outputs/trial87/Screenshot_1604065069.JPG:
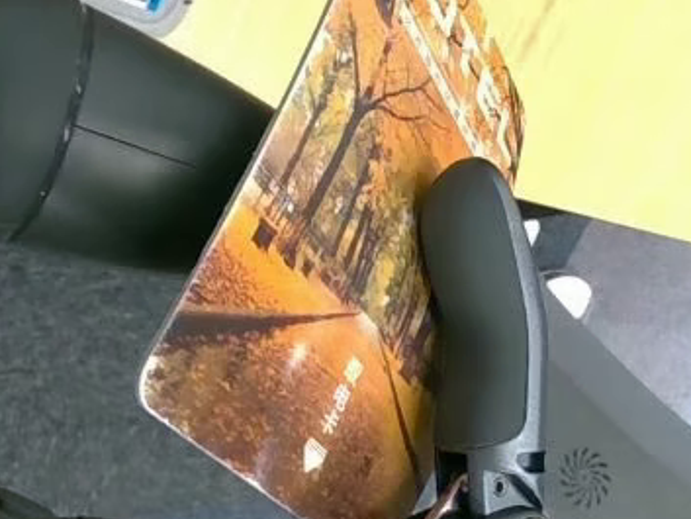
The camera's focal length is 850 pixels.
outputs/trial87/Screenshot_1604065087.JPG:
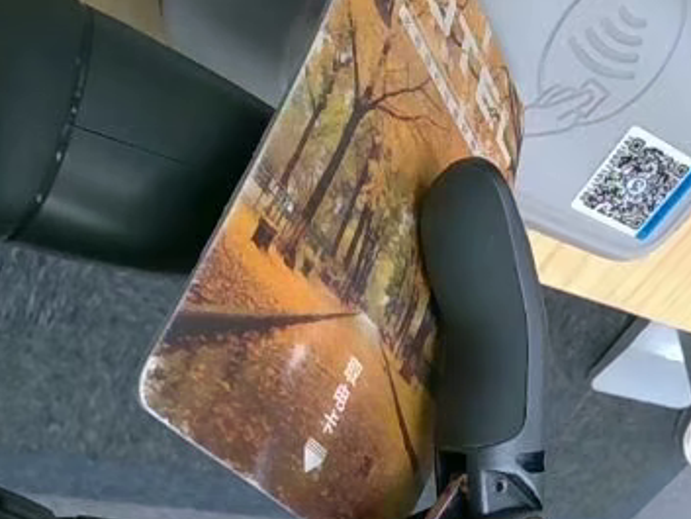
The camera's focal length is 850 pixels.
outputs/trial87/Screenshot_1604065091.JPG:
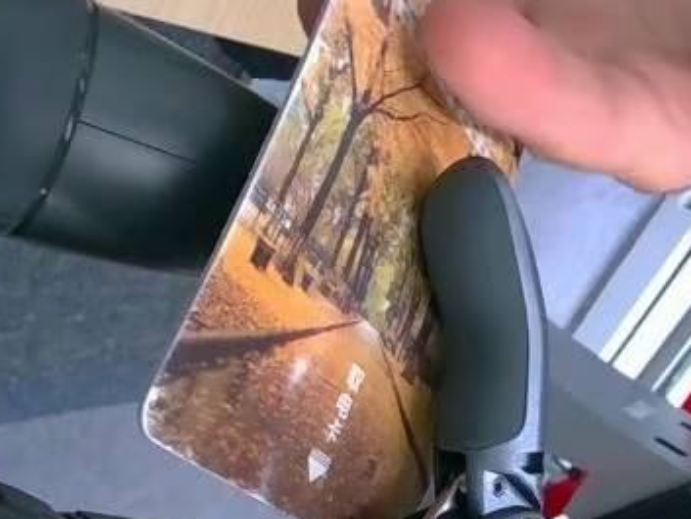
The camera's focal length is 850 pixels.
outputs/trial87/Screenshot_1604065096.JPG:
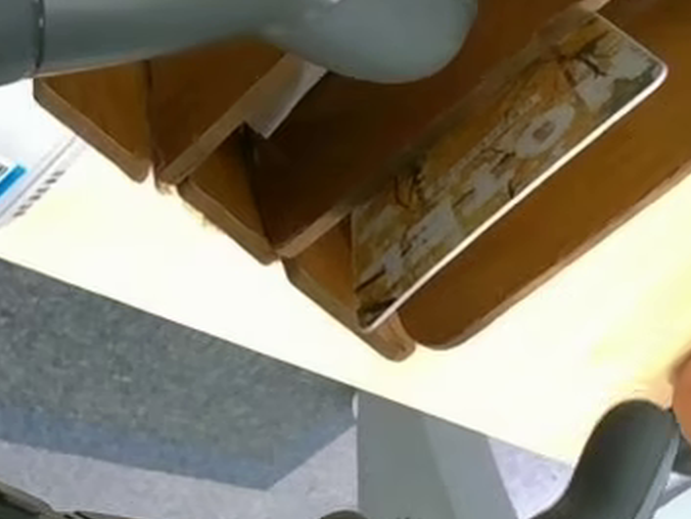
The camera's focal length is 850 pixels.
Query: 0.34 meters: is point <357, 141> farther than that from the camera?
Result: Nope
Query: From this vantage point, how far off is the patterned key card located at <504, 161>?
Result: I'd estimate 0.11 meters.
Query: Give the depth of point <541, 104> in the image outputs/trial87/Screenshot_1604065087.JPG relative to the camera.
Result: I'd say 0.16 meters.
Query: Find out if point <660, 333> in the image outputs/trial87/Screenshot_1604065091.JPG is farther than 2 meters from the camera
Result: Yep
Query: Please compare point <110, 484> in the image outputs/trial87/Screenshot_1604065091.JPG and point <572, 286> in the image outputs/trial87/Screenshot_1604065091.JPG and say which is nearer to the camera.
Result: Point <110, 484> in the image outputs/trial87/Screenshot_1604065091.JPG, I think.
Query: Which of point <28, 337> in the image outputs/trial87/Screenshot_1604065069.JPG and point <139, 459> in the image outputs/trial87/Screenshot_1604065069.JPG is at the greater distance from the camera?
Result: The farther one is point <139, 459> in the image outputs/trial87/Screenshot_1604065069.JPG.
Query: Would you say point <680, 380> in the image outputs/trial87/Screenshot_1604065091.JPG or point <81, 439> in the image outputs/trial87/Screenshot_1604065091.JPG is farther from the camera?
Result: My answer is point <680, 380> in the image outputs/trial87/Screenshot_1604065091.JPG.
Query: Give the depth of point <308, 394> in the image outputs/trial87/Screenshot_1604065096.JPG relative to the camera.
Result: Somewhere near 1.81 meters.
